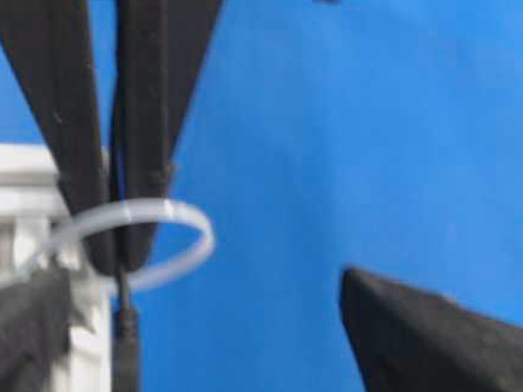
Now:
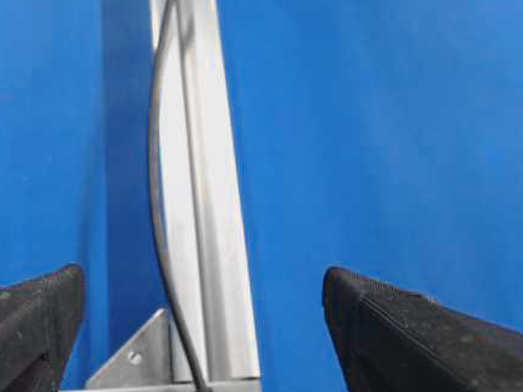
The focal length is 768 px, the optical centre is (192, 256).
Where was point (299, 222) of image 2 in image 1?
out of view
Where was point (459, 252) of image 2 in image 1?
out of view
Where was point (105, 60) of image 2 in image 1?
out of view
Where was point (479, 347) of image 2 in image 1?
on the gripper
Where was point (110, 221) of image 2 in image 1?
out of view
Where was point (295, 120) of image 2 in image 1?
out of view
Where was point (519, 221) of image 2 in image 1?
out of view
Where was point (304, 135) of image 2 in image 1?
out of view
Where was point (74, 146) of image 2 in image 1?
out of view
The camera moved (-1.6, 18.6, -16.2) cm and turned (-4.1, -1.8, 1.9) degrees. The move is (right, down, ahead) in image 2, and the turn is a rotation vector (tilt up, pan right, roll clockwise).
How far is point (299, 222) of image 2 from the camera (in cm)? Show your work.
Same point in image 1: out of view, so can't triangulate
Estimated depth: about 32.0 cm
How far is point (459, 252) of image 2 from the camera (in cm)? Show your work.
Same point in image 1: out of view, so can't triangulate
Estimated depth: about 31.7 cm
